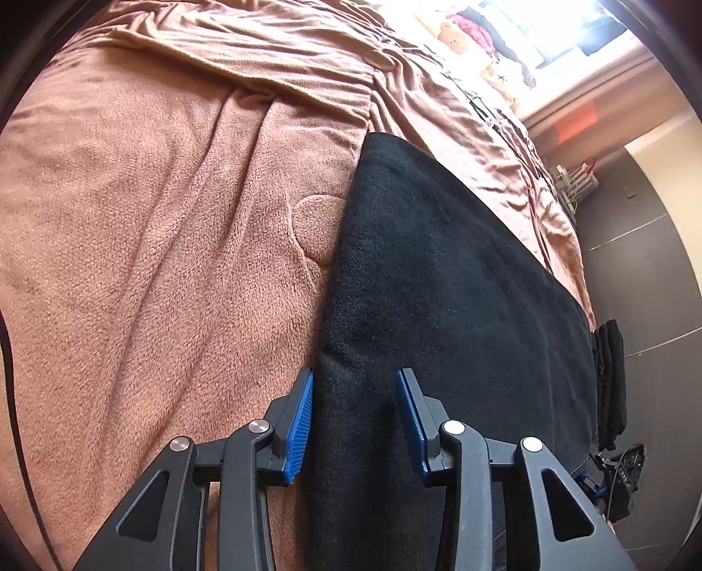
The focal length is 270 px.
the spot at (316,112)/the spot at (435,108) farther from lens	the spot at (435,108)
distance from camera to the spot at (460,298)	6.8 inches
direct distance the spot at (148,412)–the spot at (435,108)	18.3 inches
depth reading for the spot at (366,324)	5.1 inches
